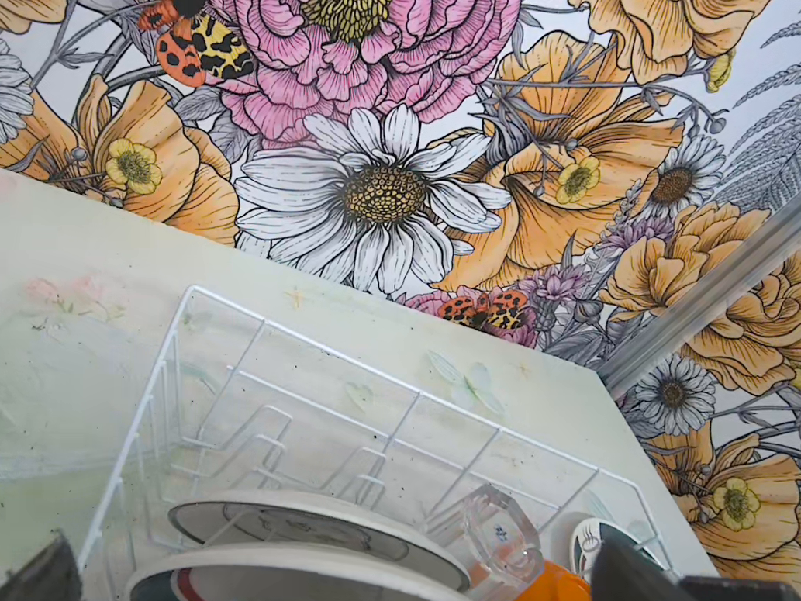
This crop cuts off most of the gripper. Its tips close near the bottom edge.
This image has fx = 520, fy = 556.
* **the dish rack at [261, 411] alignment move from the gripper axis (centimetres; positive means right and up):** (-6.6, -23.3)
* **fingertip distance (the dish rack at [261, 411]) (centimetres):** 40.0
